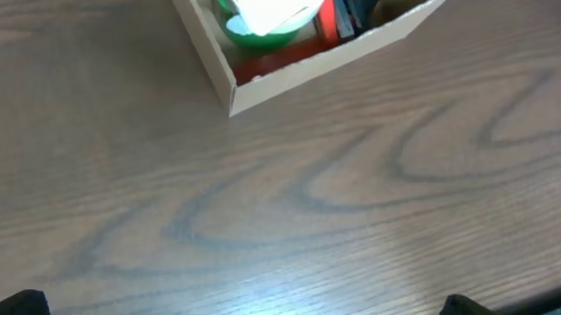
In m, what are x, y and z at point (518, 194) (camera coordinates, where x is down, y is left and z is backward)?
(0.036, -0.227, -0.423)

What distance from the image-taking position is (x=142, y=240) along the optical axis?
1.194 ft

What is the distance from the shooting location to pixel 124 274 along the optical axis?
0.357 meters

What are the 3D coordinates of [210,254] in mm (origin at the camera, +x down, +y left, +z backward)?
(88, 64, -371)

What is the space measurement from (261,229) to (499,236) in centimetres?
22.6

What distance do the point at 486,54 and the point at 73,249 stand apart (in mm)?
437

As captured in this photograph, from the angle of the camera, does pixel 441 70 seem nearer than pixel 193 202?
No

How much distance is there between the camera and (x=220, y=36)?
1.309ft

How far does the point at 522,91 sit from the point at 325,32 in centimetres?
21.3

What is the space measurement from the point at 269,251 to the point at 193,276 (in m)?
0.072

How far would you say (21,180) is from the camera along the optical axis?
355 millimetres

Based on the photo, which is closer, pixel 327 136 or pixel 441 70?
pixel 327 136

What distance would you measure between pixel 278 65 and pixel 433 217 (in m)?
0.204

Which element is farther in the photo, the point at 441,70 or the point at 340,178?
the point at 441,70

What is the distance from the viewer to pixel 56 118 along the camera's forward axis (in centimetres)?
36.7

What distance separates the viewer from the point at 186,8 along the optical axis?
0.338m

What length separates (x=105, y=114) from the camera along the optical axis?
0.374 meters

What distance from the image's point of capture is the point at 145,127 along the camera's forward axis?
0.378 m

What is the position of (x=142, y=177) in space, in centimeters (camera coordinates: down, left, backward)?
(1.8, 12.6, -37.2)

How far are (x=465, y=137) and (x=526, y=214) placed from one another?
93mm

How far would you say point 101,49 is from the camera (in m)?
0.382
